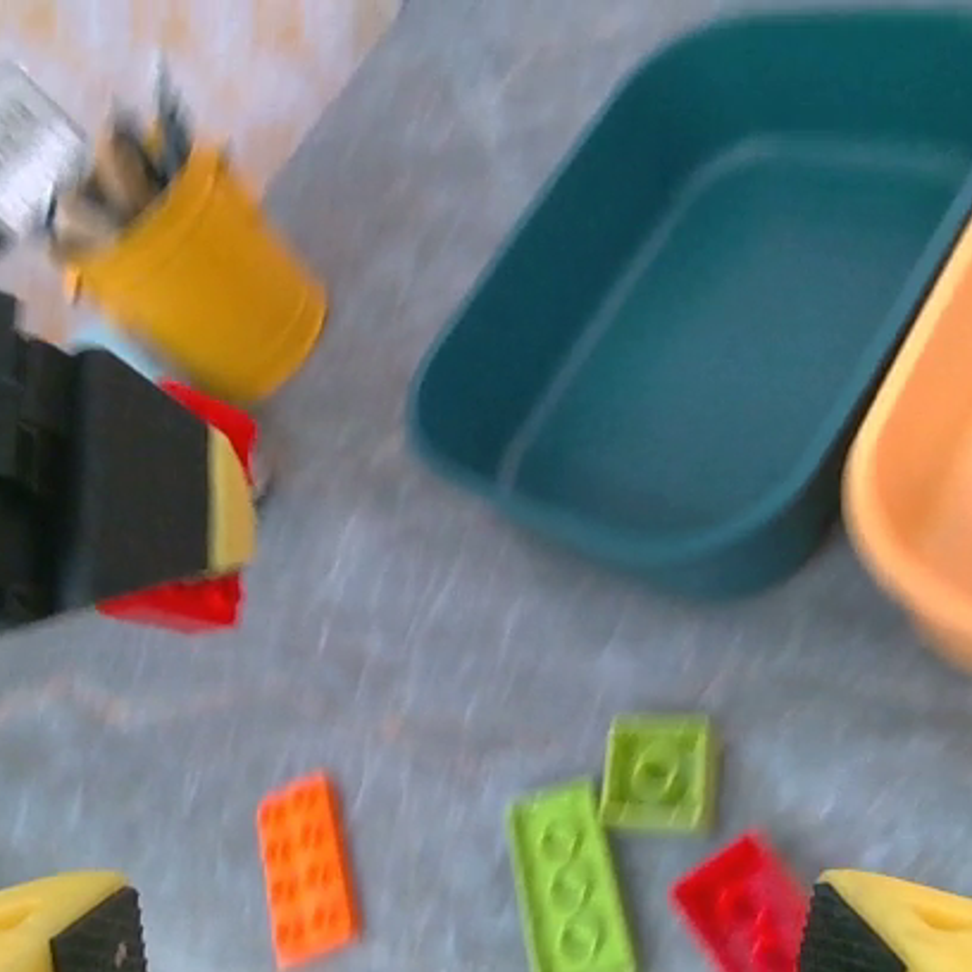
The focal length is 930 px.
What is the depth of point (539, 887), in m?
0.308
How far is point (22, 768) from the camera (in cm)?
46.4
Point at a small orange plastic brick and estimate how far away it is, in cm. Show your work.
Location: (306, 868)
Edges: (293, 781), (318, 956)
Span in pixels = √((318 - 293)² + (956 - 781)²) = 177 px
Actual span ≈ 6.7 cm
Distance = focal length · actual span / span in pixels = 930 · 6.7 / 177 = 35.2 cm
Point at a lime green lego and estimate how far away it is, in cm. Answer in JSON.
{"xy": [577, 930], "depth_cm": 29.6}
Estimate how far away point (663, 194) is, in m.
0.430
